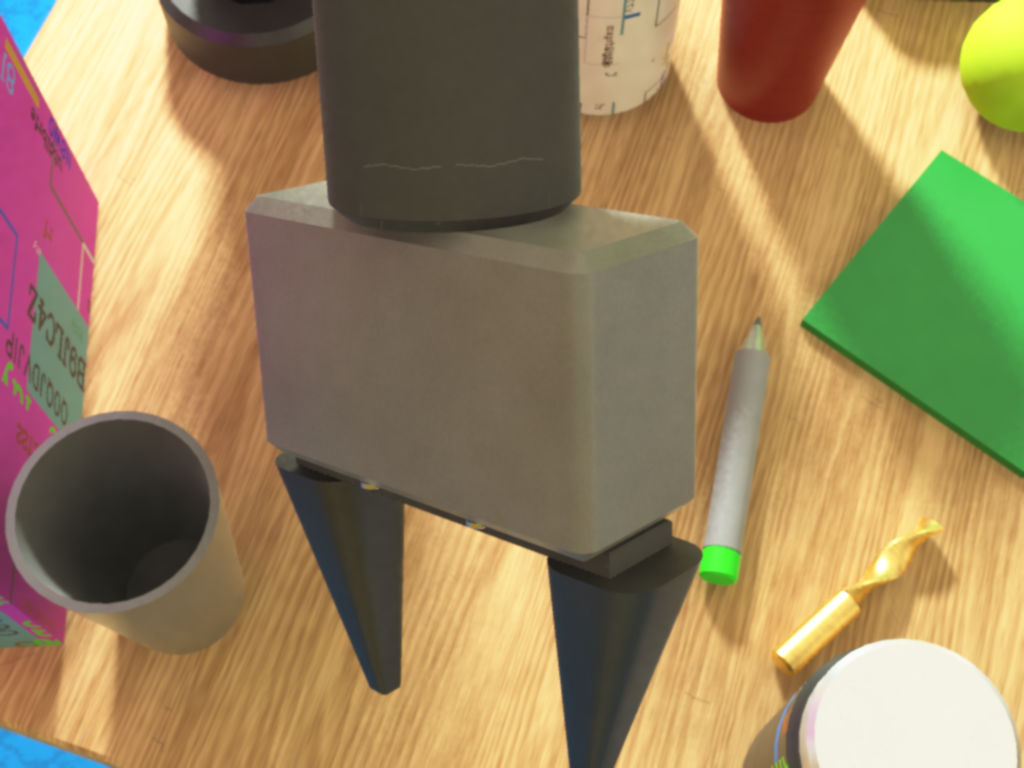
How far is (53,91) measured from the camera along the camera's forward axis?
2.067ft

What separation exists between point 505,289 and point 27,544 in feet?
0.809

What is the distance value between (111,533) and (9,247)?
0.109 meters

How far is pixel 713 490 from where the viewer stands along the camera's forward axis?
1.782 feet

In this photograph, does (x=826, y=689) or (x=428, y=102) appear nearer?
(x=428, y=102)

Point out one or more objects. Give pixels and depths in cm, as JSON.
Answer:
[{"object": "cup", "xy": [128, 531], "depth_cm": 51.8}, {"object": "marker", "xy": [736, 460], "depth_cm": 54.2}]

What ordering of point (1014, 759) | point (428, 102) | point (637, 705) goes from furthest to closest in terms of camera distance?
point (1014, 759) → point (637, 705) → point (428, 102)

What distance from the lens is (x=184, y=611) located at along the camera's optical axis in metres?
0.462

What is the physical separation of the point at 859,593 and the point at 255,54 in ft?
1.121

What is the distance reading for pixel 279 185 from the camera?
61.0 cm

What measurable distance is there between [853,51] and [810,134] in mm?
51

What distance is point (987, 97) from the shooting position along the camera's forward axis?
23.36 inches

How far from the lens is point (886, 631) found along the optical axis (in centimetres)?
53.0

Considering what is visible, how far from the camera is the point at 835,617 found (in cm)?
52.0

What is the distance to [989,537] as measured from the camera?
21.45 inches

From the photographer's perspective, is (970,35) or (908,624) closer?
(908,624)

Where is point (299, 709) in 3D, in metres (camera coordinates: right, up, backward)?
(-0.080, -0.122, -0.518)

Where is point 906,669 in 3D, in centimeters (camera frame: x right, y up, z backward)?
(11.6, -8.4, -40.6)
